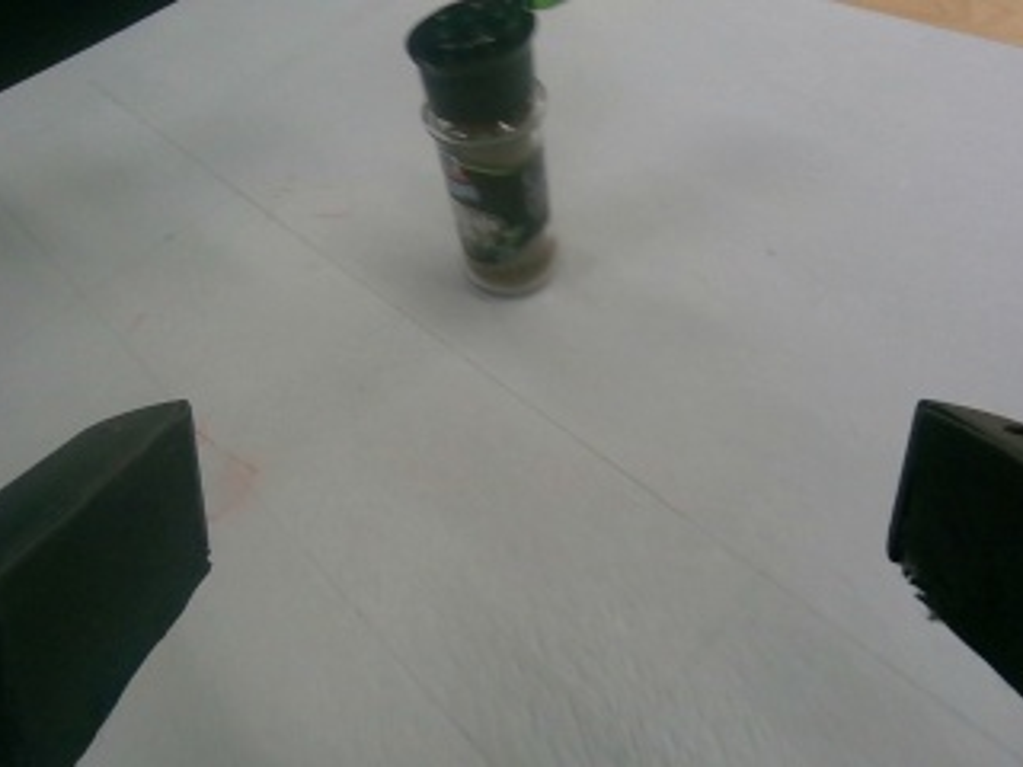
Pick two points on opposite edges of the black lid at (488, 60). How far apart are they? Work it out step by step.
Physical size ≈ 3.6 cm
Edge pixels: (413, 60), (532, 60)
Apparent size = 532 - 413 = 119 px
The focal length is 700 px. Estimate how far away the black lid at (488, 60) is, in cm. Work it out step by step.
Distance from the camera = focal length × physical size / apparent size = 700 × 3.6 / 119 = 21.2 cm
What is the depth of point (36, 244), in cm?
36.1
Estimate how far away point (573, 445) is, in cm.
24.3
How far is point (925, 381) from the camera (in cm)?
23.6
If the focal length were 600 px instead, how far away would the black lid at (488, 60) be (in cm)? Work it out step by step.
Distance from the camera = focal length × physical size / apparent size = 600 × 3.6 / 119 = 18.2 cm
